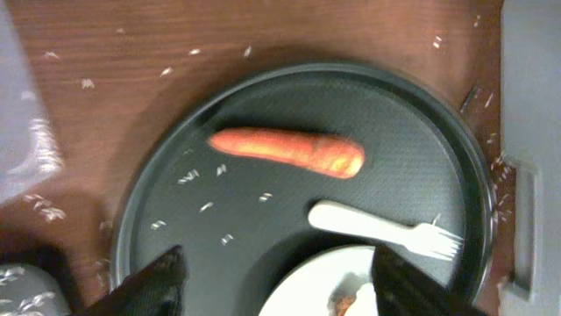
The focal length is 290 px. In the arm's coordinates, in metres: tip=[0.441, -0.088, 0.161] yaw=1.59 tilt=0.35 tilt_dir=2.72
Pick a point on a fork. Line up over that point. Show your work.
Fork: pixel (427, 240)
Spot straight below the gripper: (252, 170)
Offset right in the image: about 0.184 m
Offset up in the image: about -0.080 m
Image right, in the arm's axes = (cos(yaw), sin(yaw)) = (cos(1.59), sin(1.59)) = (-0.019, 1.000)
Image up, in the arm's axes = (-sin(yaw), cos(yaw)) = (-1.000, -0.019)
Move = offset right * image right + offset up * image up = 0.184 * (-0.019, 1.000) + (-0.080) * (-1.000, -0.019) = (0.077, 0.186) m
Target = tip + move = (0.441, -0.088) + (0.077, 0.186) = (0.518, 0.098) m
Length of the move = sqrt(0.077^2 + 0.186^2) = 0.201 m
Lined up before moving (within 0.02 m)? 0.201 >= 0.02, so no
